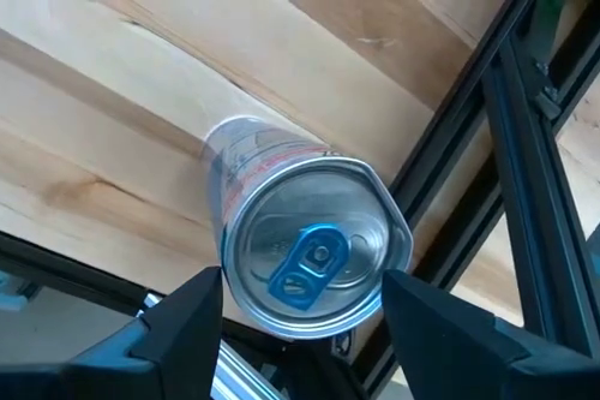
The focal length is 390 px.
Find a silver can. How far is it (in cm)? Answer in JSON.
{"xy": [310, 227], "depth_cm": 10.2}
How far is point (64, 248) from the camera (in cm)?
21.8
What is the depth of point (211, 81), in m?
0.21
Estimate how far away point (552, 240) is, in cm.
14.0
